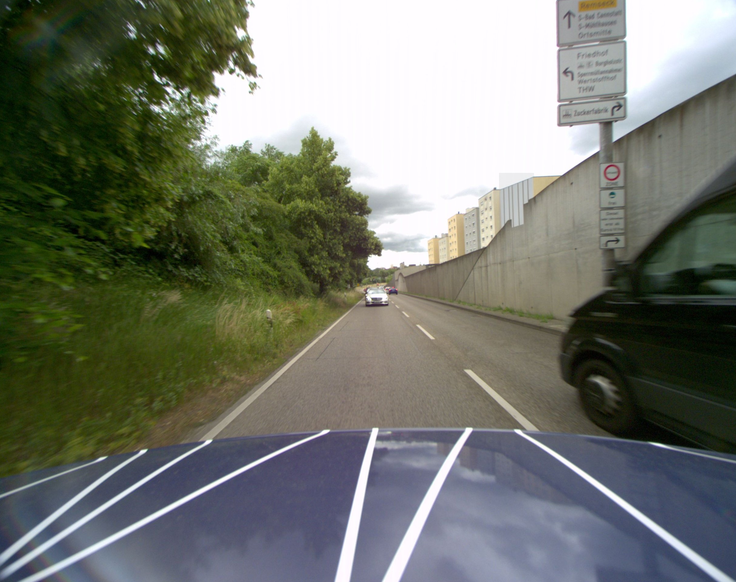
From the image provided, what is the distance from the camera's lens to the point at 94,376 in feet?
11.5

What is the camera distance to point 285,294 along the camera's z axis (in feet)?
46.7

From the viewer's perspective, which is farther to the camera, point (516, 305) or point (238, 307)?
point (516, 305)

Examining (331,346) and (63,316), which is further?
(331,346)

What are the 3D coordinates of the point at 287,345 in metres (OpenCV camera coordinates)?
(-2.23, 1.51, 7.87)

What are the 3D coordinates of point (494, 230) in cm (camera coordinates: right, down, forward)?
(3479, -1664, 7449)

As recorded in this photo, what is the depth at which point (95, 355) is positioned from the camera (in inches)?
154

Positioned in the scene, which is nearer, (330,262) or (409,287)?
(330,262)

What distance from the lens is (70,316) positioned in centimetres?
441

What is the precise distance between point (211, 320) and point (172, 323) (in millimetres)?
825

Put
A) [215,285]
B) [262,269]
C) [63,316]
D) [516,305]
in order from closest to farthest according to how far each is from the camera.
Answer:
1. [63,316]
2. [215,285]
3. [516,305]
4. [262,269]

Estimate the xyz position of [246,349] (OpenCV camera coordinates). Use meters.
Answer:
(-2.63, 1.29, 6.19)

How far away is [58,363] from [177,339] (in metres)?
2.21

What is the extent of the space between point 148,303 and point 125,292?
1.61 feet

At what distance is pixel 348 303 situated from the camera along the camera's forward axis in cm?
2526

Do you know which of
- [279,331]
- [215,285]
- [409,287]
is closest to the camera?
[279,331]

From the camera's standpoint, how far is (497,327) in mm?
10023

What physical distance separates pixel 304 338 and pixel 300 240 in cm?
1135

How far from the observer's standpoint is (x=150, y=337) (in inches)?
175

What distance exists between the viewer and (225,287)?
9.26m

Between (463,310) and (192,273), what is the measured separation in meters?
13.3

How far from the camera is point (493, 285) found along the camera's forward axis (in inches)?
560

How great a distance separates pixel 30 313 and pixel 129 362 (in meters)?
1.52
